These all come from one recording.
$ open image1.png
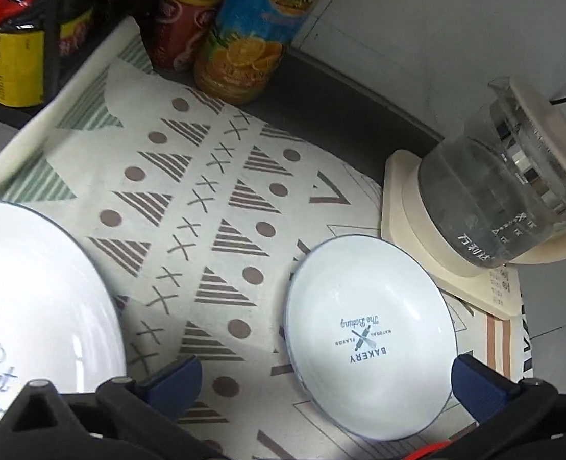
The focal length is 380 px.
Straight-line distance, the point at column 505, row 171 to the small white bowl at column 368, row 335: 0.188m.
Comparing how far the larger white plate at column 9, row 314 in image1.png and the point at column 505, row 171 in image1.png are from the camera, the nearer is the larger white plate at column 9, row 314 in image1.png.
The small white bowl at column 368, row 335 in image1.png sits 0.318m from the camera.
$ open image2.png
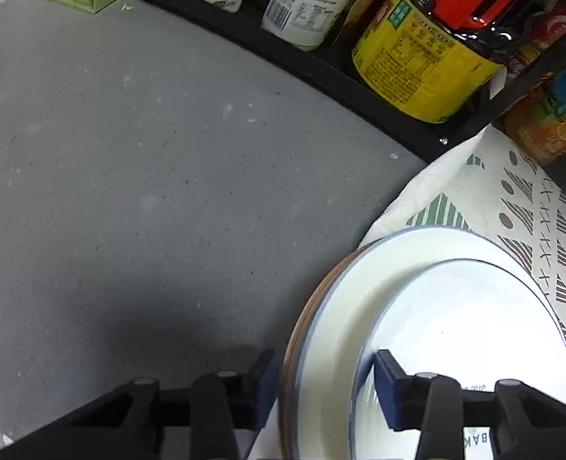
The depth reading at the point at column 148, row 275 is 0.186m.
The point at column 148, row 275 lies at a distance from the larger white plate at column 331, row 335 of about 0.099m.
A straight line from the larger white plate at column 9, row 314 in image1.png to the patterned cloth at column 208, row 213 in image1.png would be 0.179m long.
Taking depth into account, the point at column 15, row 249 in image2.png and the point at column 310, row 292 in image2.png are 0.168m apart.
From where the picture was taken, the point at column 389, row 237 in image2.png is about 0.175m away.
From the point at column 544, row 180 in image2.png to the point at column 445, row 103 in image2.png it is 0.208m.
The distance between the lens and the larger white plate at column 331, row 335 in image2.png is 0.146m.
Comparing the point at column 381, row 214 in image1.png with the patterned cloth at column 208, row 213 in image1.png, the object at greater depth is the point at column 381, row 214 in image1.png.
